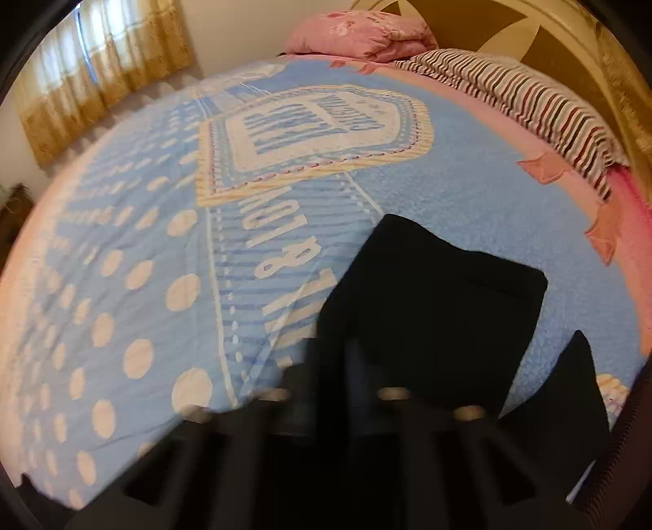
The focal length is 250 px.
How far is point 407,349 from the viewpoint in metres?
0.128

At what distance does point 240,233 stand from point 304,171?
89 millimetres

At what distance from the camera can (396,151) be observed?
231mm

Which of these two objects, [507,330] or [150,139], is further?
[150,139]

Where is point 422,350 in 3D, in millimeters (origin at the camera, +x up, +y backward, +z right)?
(-38, -127, 51)

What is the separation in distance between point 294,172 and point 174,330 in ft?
0.565

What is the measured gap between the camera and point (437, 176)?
0.682ft

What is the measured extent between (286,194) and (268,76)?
583 millimetres

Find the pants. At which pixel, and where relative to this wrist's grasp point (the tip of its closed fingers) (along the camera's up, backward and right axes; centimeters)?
(440,301), offset (2.4, -1.1, 6.6)

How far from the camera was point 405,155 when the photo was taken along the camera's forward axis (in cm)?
22.7

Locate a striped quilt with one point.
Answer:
(521, 102)

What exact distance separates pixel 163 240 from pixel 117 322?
0.085m

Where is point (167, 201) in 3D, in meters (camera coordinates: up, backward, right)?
(0.085, -0.221, -0.173)

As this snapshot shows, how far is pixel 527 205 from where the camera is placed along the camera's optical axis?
0.184 meters

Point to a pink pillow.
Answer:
[359,32]

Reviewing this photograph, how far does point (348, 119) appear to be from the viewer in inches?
11.07

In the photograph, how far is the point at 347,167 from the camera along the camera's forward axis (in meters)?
0.219

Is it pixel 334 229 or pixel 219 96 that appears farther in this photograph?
pixel 219 96

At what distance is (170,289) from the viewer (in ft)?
0.531

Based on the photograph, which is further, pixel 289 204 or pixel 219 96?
pixel 219 96
